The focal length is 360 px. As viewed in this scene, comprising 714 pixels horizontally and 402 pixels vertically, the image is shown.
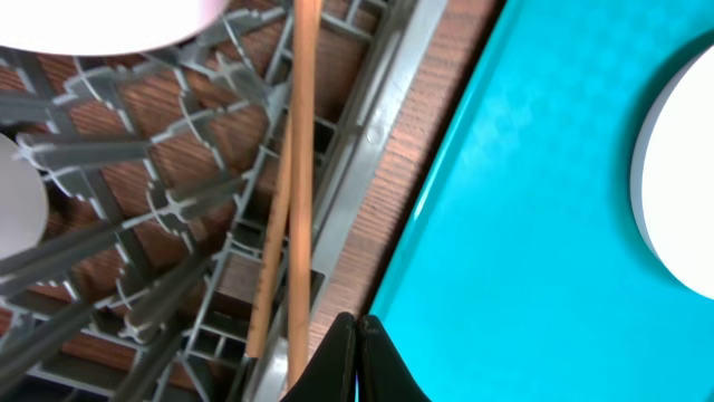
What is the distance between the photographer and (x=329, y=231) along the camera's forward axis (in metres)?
0.131

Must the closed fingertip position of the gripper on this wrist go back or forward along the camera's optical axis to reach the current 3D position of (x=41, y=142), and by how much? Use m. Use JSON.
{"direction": "forward", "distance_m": 0.031}

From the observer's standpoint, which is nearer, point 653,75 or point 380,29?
point 380,29

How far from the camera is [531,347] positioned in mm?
263

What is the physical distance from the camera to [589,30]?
225 millimetres

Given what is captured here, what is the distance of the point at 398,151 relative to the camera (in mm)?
230

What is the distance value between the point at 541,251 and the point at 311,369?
229 mm

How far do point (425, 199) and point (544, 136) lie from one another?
0.089m

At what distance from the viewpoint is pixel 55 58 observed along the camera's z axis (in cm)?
19.6

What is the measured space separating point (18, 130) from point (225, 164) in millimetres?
105

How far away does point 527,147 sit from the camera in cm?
23.5

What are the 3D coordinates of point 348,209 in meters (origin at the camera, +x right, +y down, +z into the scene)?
(-0.004, 0.003, 0.130)

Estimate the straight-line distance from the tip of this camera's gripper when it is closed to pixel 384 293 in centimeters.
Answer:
14.5

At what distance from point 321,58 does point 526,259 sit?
7.42 inches

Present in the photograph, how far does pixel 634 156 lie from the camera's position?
0.787 ft

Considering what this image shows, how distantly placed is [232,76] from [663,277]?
1.067ft

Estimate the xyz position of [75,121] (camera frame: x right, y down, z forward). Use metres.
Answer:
(-0.164, -0.047, 0.208)

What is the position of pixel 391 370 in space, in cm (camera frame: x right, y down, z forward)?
(0.6, 3.0, 6.4)

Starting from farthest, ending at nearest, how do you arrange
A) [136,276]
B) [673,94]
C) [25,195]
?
[673,94] > [136,276] > [25,195]

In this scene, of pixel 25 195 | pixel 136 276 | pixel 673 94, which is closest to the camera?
pixel 25 195

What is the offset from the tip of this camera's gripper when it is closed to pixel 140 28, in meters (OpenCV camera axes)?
(-0.073, -0.092, 0.026)

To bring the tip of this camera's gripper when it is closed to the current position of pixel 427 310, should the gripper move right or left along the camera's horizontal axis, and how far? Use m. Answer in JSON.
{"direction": "right", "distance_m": 0.049}

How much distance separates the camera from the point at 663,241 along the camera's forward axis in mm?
250

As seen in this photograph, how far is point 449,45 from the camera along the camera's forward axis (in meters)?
0.222

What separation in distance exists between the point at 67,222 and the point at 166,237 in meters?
0.057

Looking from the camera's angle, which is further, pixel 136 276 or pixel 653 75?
pixel 653 75
